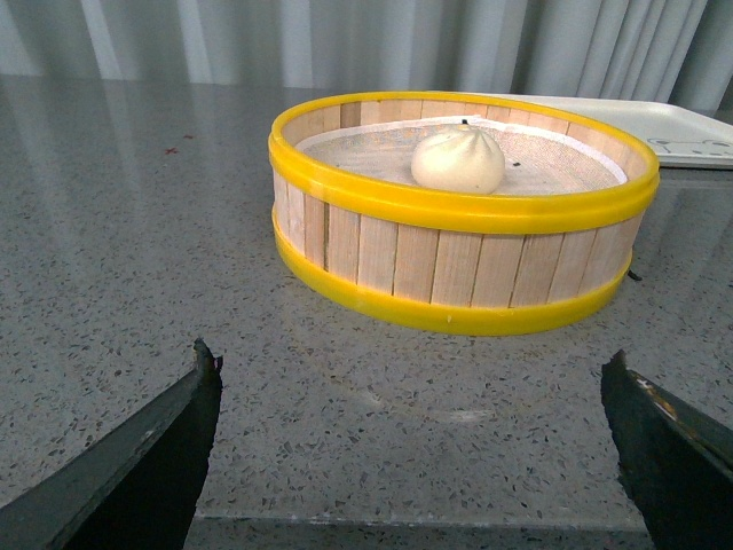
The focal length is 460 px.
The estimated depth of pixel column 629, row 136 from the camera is 273 mm.
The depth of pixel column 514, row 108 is 347 mm.
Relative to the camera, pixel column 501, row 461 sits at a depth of 154 mm.
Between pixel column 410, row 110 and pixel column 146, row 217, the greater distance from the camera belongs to pixel column 410, row 110.
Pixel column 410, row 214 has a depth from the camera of 184 mm.
